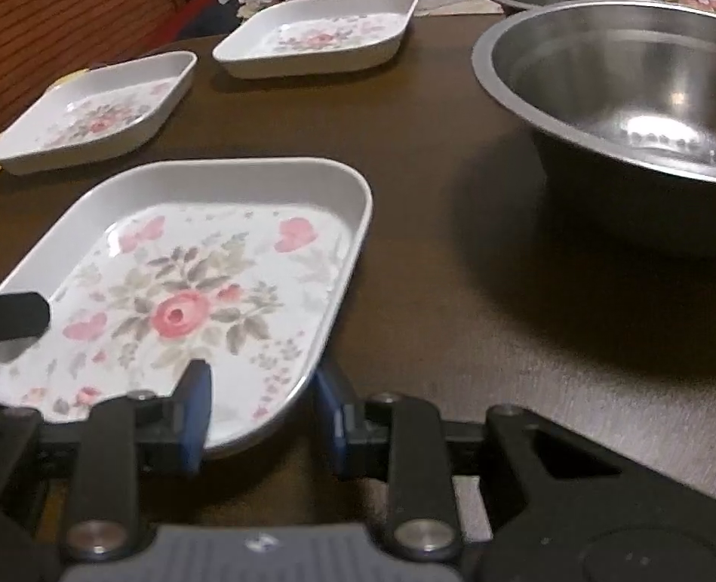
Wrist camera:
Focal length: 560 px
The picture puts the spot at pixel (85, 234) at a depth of 21.0cm.
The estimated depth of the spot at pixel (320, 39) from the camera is 41.4cm.
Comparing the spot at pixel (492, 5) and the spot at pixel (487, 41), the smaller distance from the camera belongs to the spot at pixel (487, 41).
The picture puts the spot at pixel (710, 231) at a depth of 15.7cm.
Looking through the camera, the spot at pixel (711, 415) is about 14.1cm away.
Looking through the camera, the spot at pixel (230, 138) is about 31.4cm away.
